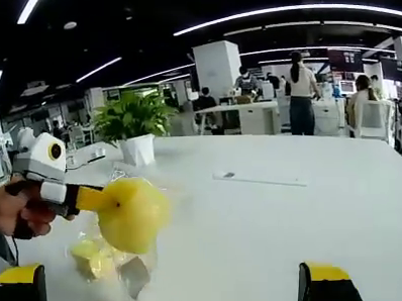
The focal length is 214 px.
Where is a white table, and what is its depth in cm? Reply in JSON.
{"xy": [302, 228], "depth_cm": 34.4}
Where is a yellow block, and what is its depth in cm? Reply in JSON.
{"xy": [131, 214], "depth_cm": 20.7}
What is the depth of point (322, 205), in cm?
39.3
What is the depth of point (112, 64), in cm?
509.8
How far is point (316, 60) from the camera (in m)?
4.52
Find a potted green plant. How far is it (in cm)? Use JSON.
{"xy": [133, 122], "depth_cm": 86.3}
